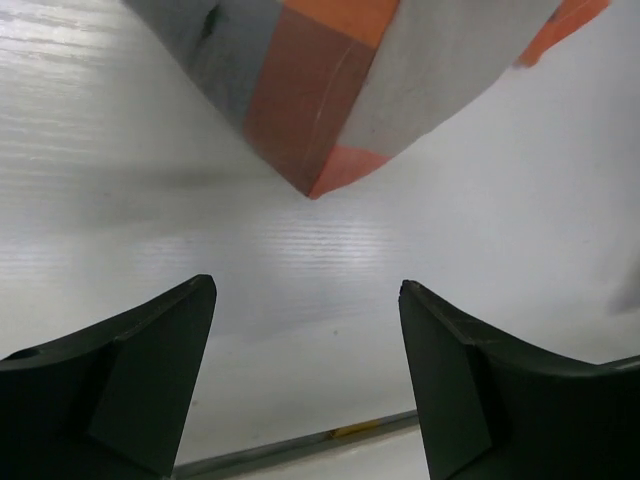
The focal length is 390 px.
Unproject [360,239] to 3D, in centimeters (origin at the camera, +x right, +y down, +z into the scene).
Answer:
(2.2, -0.2, 21.8)

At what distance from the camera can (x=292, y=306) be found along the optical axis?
21.8 centimetres

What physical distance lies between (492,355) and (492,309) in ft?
0.76

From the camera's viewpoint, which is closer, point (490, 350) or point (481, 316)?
point (490, 350)

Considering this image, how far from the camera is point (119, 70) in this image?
0.480ft

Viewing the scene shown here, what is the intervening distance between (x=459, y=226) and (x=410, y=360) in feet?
0.44

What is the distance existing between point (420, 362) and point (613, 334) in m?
0.36

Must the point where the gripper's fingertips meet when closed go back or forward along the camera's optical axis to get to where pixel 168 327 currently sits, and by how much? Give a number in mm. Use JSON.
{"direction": "back", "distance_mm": 43}

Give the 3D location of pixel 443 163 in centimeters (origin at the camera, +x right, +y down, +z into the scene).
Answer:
(6.9, -4.5, 22.0)

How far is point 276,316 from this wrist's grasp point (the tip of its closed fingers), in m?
0.07

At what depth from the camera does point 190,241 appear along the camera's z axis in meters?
0.18

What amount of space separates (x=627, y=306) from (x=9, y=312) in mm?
466

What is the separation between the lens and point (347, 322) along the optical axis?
23.8 cm

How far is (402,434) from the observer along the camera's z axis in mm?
293

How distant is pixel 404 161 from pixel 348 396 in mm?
159

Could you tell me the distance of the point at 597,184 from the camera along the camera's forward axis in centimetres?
27.9

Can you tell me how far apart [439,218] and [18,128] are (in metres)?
0.20

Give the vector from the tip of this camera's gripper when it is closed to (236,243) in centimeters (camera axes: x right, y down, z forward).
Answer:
(-3.4, -1.7, 4.1)

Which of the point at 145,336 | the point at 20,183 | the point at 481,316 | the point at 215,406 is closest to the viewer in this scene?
the point at 145,336

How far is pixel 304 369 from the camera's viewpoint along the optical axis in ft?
0.79

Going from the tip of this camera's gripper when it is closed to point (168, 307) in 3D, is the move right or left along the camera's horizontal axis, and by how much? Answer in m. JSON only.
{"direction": "left", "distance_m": 0.036}

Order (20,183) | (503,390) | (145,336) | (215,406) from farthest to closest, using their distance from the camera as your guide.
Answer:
(215,406) > (20,183) > (145,336) > (503,390)

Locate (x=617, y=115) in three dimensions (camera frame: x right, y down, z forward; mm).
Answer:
(198, -85, 258)

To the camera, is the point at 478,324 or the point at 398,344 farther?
the point at 398,344

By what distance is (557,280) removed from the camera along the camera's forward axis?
305mm

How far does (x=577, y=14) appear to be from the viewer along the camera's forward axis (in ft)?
0.66

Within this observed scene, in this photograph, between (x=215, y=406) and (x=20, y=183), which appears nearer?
(x=20, y=183)
